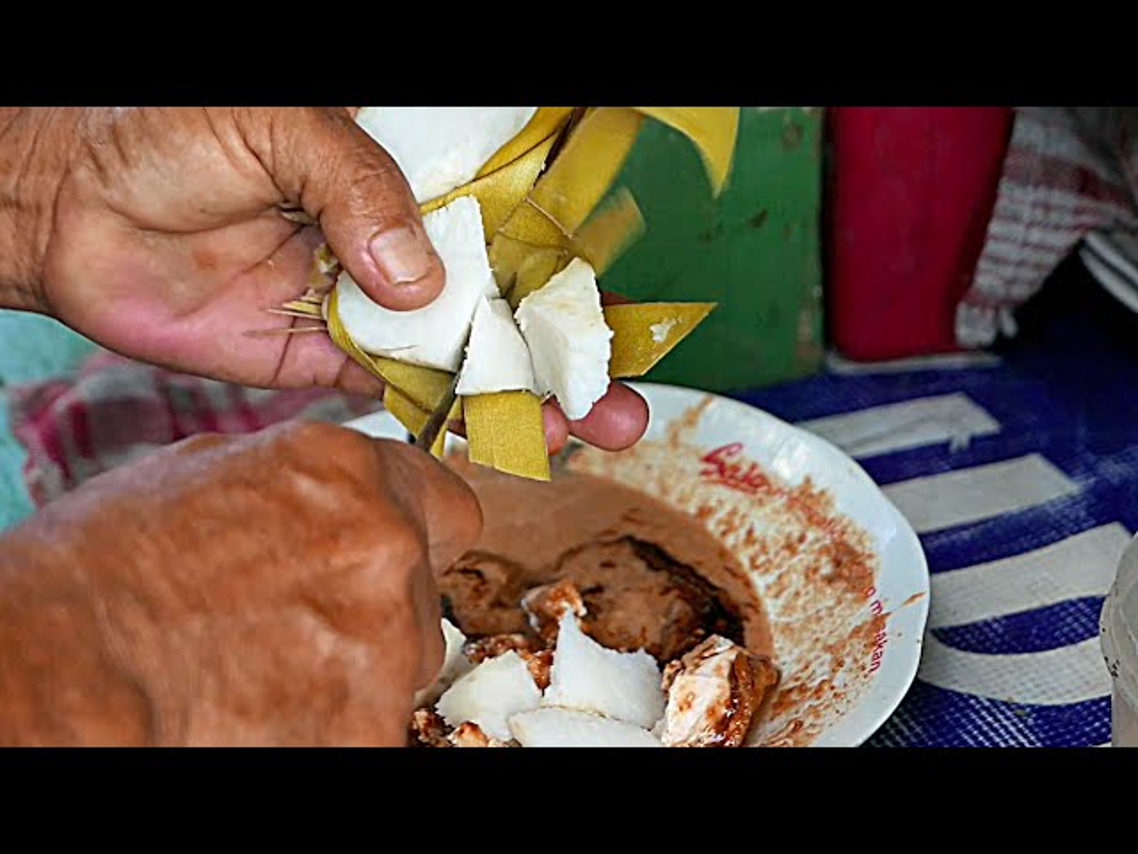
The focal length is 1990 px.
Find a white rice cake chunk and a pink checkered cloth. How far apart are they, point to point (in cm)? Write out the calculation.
White rice cake chunk: pixel (441, 141), depth ≈ 66.0 cm
Pink checkered cloth: pixel (141, 417), depth ≈ 85.2 cm
Gap in the image plane ≈ 16.8 cm
Depth gap = 85.2 - 66.0 = 19.2 cm
Total distance = √(gap in the image plane² + depth gap²) = √(16.8² + 19.2²) = 25.5 cm
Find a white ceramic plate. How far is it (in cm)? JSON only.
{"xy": [749, 522], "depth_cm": 72.5}
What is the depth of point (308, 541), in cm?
51.2
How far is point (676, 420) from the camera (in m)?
0.768
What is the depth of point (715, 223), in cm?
81.4
